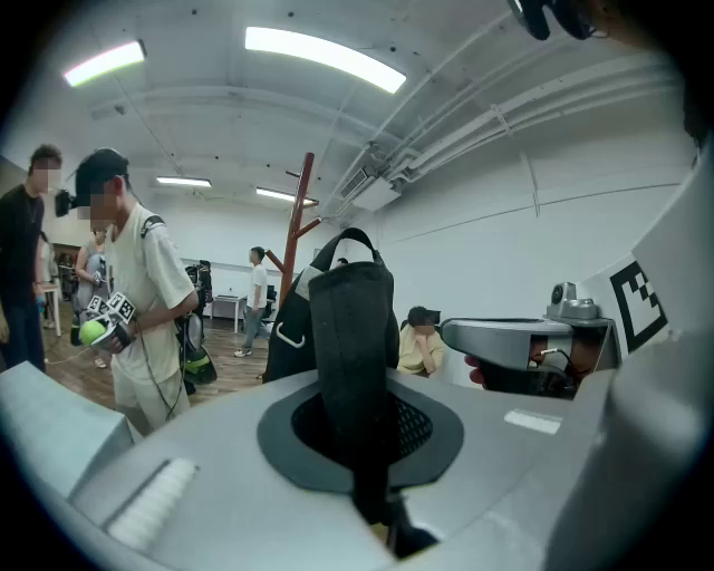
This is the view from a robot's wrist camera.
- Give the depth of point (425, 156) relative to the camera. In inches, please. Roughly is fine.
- 61 inches
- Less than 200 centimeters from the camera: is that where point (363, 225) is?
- no
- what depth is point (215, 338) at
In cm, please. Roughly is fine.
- 253 centimeters
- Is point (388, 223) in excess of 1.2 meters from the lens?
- yes
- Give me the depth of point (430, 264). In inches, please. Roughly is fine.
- 83 inches
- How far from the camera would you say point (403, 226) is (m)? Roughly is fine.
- 2.61 meters
